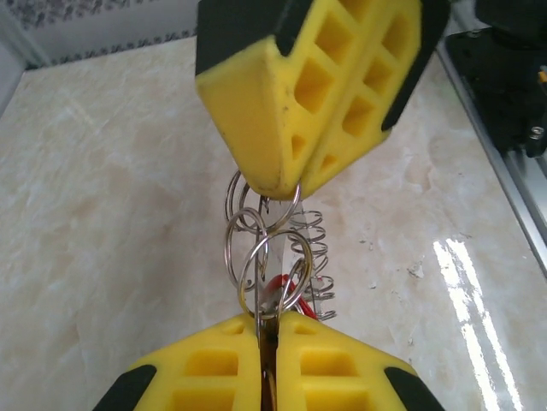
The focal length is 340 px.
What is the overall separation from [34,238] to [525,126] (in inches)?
23.02

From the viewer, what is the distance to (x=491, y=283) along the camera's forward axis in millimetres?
291

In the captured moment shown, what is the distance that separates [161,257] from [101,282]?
7.2cm

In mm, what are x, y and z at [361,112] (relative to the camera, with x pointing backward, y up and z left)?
(-97, 28, -27)

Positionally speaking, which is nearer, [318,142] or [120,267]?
[318,142]

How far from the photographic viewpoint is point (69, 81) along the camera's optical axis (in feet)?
1.945

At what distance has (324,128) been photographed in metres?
0.088

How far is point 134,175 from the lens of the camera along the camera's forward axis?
17.41 inches

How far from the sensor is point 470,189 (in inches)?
13.36

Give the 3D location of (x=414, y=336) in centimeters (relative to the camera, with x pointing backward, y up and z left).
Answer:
(-28.2, -10.8, -12.4)

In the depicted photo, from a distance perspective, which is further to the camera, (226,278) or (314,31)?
(226,278)

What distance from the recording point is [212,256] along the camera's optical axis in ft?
1.175

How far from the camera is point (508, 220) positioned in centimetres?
31.6

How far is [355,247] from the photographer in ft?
1.089

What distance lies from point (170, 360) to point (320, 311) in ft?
0.848

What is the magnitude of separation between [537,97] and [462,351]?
0.293 meters

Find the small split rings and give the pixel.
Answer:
[257, 248]

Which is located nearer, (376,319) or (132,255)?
(376,319)
